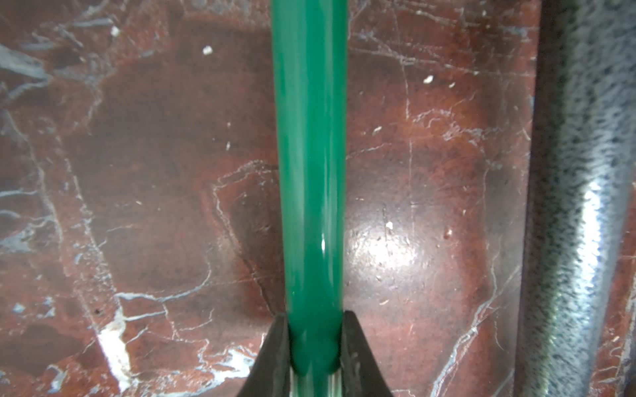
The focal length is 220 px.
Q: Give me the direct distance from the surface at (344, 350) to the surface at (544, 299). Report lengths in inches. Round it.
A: They're about 3in apart.
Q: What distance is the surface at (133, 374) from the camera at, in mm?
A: Roughly 110mm from the viewpoint.
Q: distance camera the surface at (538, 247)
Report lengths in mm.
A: Roughly 81mm from the viewpoint.
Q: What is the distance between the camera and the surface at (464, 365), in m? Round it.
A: Depth: 0.13m.
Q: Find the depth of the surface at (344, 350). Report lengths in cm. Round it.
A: It's 8cm away.
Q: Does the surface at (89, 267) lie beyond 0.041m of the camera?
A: yes
